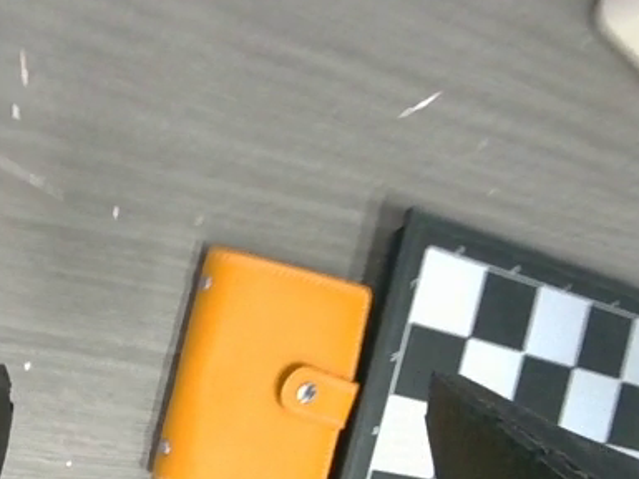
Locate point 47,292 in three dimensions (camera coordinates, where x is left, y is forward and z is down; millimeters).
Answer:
(112, 282, 22)

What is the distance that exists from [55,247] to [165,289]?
0.050 meters

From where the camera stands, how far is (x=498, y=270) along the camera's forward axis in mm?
365

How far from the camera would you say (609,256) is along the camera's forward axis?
429mm

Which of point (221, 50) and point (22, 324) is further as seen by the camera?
point (221, 50)

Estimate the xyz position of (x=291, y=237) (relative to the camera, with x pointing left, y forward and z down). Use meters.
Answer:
(0.014, 0.334, 0.000)

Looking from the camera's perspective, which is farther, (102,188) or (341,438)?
(341,438)

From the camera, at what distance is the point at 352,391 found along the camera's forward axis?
12.80 inches

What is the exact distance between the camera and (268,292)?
0.309 metres

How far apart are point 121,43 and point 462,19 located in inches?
6.87

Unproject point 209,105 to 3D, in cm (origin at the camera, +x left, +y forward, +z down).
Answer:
(4.9, 31.5, -5.8)

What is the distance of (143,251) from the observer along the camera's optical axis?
0.988 feet

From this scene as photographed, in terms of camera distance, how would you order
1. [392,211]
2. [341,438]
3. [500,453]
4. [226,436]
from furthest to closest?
1. [392,211]
2. [341,438]
3. [226,436]
4. [500,453]

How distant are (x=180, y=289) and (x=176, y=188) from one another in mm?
44

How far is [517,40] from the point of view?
1.292 feet

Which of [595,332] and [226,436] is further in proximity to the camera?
[595,332]

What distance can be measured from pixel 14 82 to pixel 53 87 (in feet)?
0.051

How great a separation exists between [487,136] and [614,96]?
92 millimetres

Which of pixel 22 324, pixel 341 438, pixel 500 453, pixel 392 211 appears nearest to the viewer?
pixel 500 453

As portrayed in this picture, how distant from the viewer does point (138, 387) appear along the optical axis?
11.82 inches

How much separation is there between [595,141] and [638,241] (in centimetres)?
6.6

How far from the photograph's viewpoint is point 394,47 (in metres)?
0.359

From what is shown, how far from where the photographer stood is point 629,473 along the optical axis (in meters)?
0.093
